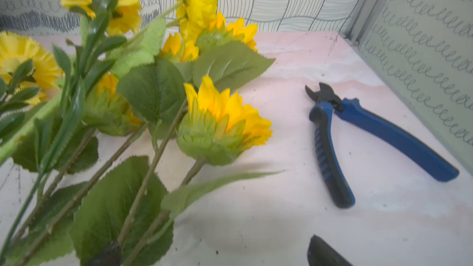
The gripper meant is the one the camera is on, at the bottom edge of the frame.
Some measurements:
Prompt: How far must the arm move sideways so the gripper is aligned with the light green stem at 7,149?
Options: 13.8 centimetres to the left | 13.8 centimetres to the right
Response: 13.8 centimetres to the left

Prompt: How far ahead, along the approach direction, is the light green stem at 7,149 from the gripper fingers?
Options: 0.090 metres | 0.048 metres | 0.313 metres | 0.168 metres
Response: 0.048 metres

